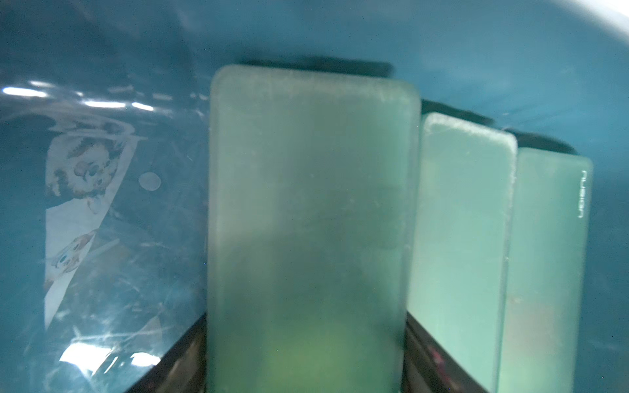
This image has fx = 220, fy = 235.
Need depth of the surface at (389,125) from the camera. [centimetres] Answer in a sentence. Measured from the camera, the surface at (389,125) is 7.4 cm away.
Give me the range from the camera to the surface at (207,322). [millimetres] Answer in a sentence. Seen from the camera, the surface at (207,322) lies at a depth of 73 mm.
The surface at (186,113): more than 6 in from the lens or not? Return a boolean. false
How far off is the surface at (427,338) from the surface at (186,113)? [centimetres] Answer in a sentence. The segment joining the surface at (186,113) and the surface at (427,338) has a length of 12.0 cm.
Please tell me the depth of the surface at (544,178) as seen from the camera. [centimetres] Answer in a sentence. The surface at (544,178) lies at roughly 12.0 cm from the camera.
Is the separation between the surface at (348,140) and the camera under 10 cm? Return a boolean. true
